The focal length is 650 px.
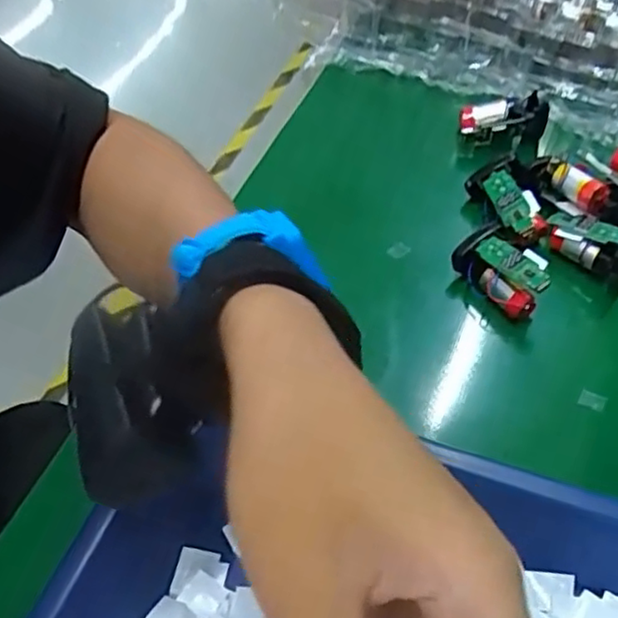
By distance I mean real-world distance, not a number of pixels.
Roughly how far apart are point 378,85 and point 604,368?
0.762ft

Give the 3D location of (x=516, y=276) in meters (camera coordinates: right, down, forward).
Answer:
(0.102, -0.016, 0.310)

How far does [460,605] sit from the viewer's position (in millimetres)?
142

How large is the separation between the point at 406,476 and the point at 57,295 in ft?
1.287

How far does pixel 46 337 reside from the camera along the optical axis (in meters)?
0.508

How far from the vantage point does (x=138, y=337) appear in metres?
0.218

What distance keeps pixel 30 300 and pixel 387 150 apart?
0.881 ft

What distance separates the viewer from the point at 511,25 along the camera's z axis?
14.96 inches

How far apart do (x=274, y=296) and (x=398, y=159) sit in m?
0.288

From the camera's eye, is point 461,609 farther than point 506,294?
No

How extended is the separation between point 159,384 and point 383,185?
31.7 centimetres

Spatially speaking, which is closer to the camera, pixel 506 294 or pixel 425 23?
pixel 506 294

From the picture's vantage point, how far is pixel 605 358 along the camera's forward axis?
1.200 ft

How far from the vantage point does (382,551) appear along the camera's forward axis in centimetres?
14.9

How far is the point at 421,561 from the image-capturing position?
0.147 metres

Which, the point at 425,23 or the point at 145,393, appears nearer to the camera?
the point at 145,393

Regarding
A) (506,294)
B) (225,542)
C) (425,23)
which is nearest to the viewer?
(225,542)

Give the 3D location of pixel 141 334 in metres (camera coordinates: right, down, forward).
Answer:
(-0.050, 0.009, 0.217)

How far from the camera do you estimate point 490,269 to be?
0.325 m

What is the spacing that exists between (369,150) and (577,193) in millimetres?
177

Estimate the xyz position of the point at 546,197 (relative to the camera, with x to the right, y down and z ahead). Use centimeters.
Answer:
(13.4, -6.2, 35.9)

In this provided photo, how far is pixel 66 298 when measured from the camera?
501 millimetres

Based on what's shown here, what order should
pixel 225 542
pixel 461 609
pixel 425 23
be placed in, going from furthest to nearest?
pixel 425 23
pixel 225 542
pixel 461 609
